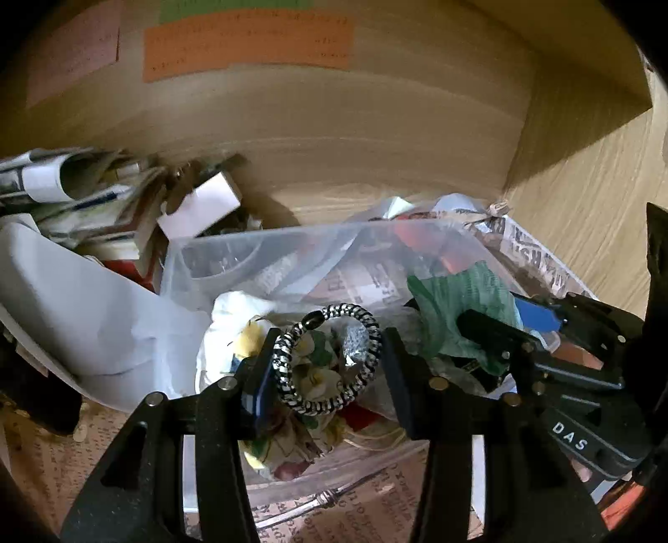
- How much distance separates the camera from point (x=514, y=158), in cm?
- 34 cm
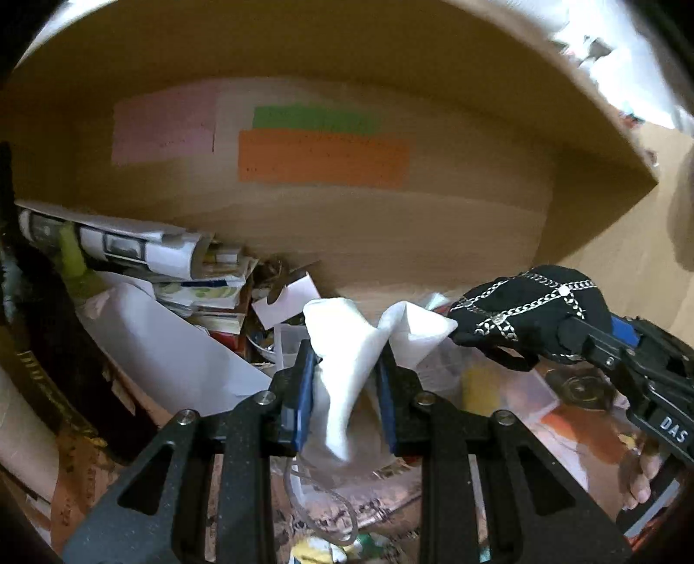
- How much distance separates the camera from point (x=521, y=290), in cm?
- 14 cm
